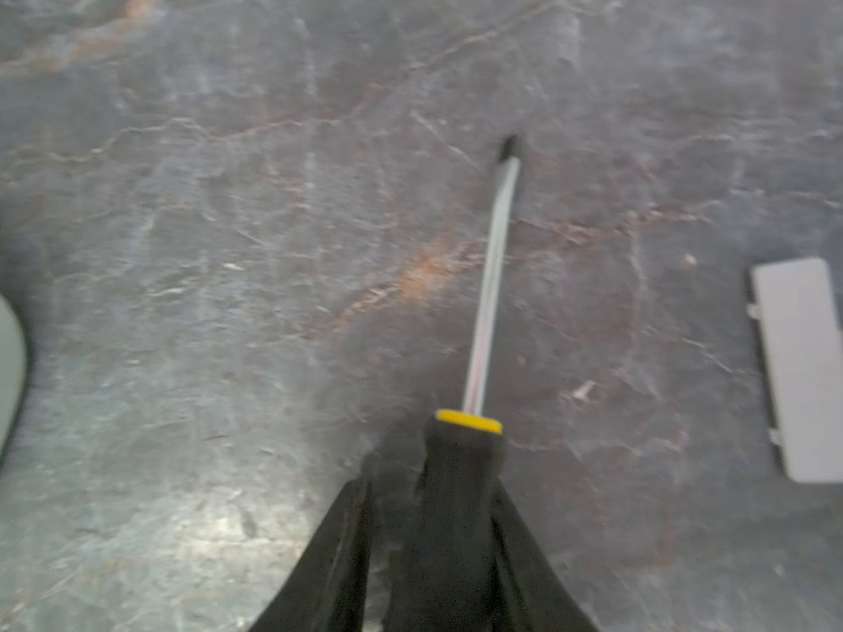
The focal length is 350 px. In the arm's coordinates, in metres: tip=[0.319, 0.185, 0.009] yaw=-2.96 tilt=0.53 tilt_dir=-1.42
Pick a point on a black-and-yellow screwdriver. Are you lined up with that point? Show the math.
Black-and-yellow screwdriver: at (490, 290)
Going straight down, the gripper lands at: (422, 501)
Gap right in the image: about 0.019 m
Gap up in the image: about 0.054 m
Image right, in the arm's axes = (cos(yaw), sin(yaw)) = (cos(-2.96), sin(-2.96)) = (-0.984, -0.181)
Image up, in the arm's axes = (-sin(yaw), cos(yaw)) = (0.181, -0.984)
Move = gap right * image right + gap up * image up = 0.019 * (-0.984, -0.181) + 0.054 * (0.181, -0.984) = (-0.009, -0.057) m
New position = tip + move = (0.319, 0.185) + (-0.009, -0.057) = (0.310, 0.128) m
Distance to move = sqrt((-0.009)^2 + (-0.057)^2) = 0.058 m
Lined up (within 0.02 m)? 0.058 >= 0.02, so no
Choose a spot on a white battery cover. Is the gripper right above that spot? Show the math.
White battery cover: at (803, 372)
Going straight down, the gripper lands at: (422, 501)
Gap right in the image: about 0.107 m
Gap up in the image: about 0.034 m
Image right, in the arm's axes = (cos(yaw), sin(yaw)) = (cos(-2.96), sin(-2.96)) = (-0.984, -0.181)
Image up, in the arm's axes = (-sin(yaw), cos(yaw)) = (0.181, -0.984)
Move = gap right * image right + gap up * image up = 0.107 * (-0.984, -0.181) + 0.034 * (0.181, -0.984) = (-0.099, -0.053) m
New position = tip + move = (0.319, 0.185) + (-0.099, -0.053) = (0.220, 0.132) m
Distance to move = sqrt((-0.099)^2 + (-0.053)^2) = 0.112 m
Lined up (within 0.02 m)? 0.112 >= 0.02, so no
